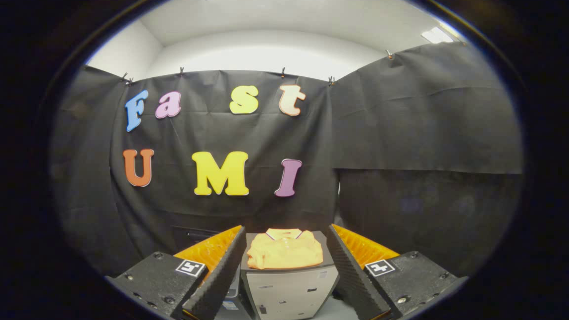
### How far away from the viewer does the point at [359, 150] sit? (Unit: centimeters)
~82.1 centimeters

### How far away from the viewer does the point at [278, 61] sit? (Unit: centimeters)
~102.5 centimeters

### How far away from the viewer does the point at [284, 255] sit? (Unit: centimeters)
~48.6 centimeters

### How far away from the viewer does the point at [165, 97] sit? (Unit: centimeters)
~83.5 centimeters

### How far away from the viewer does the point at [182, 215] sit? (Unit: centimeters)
~87.3 centimeters

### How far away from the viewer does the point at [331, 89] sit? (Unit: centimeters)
~106.7 centimeters

